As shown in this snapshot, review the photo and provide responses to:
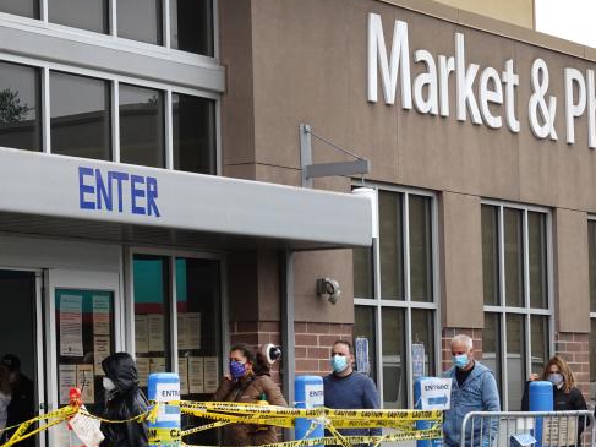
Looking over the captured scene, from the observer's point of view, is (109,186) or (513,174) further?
(513,174)

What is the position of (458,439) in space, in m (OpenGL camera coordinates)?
(1.42, -1.90, -14.89)

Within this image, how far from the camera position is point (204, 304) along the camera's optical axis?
16.6 m

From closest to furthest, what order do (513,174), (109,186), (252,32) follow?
(109,186) → (252,32) → (513,174)

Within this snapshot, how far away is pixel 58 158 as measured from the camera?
43.0ft

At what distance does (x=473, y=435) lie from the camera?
1385 centimetres

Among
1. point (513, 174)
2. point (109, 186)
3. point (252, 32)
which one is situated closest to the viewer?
point (109, 186)

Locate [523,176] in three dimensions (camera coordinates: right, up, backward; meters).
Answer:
(2.75, 0.57, -20.60)

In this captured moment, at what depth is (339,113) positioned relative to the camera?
17570 mm

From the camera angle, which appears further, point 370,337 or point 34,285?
point 370,337

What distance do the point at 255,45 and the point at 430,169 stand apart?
3296 millimetres

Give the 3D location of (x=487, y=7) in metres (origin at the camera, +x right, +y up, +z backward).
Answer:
(2.39, 2.71, -21.19)

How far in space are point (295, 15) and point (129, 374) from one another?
5.26 metres

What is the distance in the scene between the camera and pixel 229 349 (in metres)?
16.7

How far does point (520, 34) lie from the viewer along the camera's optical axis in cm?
2070

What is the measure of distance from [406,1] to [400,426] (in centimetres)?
694

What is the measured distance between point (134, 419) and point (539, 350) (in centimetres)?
955

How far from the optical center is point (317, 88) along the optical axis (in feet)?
56.7

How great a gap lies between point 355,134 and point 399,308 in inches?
84.4

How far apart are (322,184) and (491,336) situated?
13.3ft

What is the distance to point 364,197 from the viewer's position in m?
16.4

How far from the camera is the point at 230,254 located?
1676 centimetres

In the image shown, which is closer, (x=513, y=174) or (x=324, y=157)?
(x=324, y=157)
